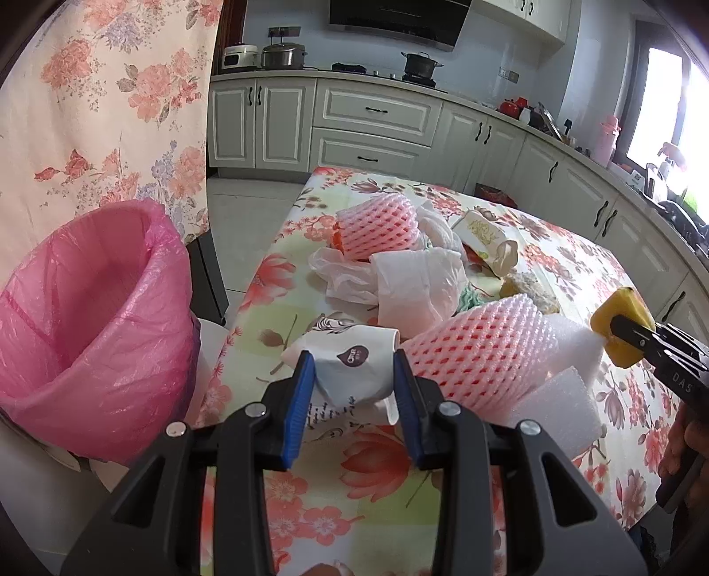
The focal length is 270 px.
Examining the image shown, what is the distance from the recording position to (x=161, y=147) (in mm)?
367

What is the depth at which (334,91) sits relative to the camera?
4.167 ft

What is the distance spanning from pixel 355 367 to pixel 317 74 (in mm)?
1676

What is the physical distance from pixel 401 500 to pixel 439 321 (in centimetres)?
13.6

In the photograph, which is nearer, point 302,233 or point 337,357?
point 337,357

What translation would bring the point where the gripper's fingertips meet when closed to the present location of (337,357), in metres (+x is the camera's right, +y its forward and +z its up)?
(-0.007, -0.004, 0.004)

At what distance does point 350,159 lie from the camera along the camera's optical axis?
1.579 meters

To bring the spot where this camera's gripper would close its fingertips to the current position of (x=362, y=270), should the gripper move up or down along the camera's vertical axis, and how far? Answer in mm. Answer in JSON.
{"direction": "up", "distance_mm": 54}

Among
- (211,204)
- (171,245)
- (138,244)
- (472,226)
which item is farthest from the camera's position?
(211,204)

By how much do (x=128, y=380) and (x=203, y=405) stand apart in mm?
61

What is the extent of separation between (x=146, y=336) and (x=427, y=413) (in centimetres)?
17.4

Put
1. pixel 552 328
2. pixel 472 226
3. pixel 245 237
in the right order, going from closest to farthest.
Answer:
pixel 552 328 < pixel 472 226 < pixel 245 237

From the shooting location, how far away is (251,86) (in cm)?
124.0

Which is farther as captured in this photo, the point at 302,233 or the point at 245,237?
the point at 245,237

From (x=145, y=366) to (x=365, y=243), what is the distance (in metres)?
0.205

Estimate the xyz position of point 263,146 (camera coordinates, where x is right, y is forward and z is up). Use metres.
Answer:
(-0.586, 1.543, 0.951)

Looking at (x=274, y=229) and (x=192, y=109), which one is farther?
(x=274, y=229)

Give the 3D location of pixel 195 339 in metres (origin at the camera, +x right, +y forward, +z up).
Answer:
(-0.154, 0.233, -0.047)

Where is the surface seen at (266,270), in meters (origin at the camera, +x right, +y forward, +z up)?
(-0.088, 0.268, 0.021)

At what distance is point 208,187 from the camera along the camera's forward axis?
5.341 ft

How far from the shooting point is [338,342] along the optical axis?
13.4 centimetres

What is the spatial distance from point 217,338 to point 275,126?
1578mm

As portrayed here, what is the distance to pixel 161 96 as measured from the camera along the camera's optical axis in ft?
0.999

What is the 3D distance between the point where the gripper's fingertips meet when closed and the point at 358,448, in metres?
0.081

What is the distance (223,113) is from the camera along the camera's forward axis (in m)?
1.362

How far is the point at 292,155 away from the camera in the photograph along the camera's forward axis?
1584 mm

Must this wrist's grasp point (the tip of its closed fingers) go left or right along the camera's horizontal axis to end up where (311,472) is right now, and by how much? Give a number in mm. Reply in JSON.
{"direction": "left", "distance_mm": 27}
